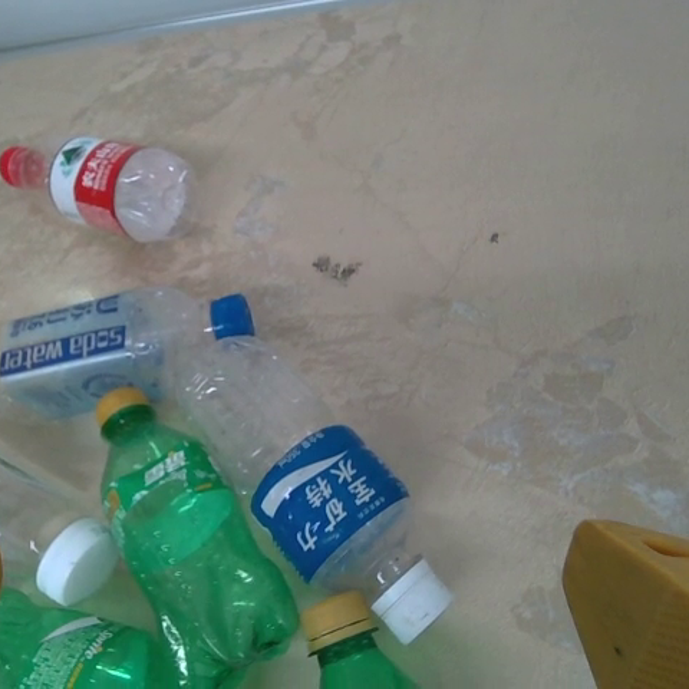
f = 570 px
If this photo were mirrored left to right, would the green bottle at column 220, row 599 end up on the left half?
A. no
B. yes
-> A. no
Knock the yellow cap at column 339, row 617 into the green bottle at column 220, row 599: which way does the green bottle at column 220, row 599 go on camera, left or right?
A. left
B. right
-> A. left
